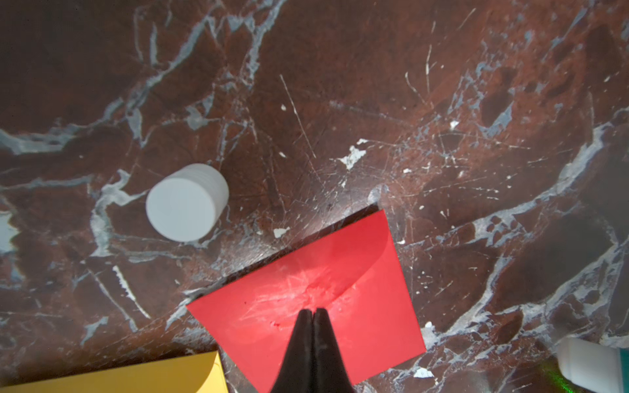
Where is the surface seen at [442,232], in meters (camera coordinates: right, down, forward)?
(0.073, 0.019, 0.125)

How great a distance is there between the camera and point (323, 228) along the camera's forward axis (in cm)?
11.4

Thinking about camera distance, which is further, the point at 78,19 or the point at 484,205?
the point at 484,205

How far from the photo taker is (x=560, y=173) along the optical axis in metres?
0.125

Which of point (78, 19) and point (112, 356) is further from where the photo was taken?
point (112, 356)

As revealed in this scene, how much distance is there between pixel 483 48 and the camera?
9.9 cm

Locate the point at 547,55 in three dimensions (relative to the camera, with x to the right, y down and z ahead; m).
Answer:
(0.111, -0.062, 0.104)

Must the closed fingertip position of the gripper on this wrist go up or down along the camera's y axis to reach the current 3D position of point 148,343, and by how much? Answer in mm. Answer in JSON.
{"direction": "down", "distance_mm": 25}

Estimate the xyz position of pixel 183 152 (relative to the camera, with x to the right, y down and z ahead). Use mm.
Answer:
(-55, -17, 94)

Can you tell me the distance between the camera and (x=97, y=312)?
11.0 centimetres

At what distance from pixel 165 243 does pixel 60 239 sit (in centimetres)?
4.3

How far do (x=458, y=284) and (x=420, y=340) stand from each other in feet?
0.145

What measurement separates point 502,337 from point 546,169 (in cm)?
11.8

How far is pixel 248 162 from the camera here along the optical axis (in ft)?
0.325

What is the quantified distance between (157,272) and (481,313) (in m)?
0.200

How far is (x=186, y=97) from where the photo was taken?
8.8 centimetres

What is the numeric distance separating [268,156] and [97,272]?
0.317ft

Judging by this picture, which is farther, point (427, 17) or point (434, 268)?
point (434, 268)

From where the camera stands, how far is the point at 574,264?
14.9cm

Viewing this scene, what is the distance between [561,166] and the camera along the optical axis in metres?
0.124

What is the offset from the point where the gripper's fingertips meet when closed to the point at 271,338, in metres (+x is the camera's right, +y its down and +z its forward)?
(-0.024, 0.028, 0.034)

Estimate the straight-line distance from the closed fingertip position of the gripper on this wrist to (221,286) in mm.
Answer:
53

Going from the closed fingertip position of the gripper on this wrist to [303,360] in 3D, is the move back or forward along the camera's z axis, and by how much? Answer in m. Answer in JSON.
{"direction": "back", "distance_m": 0.028}

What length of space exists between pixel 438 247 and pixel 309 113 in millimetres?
102

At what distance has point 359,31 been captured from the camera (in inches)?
3.55
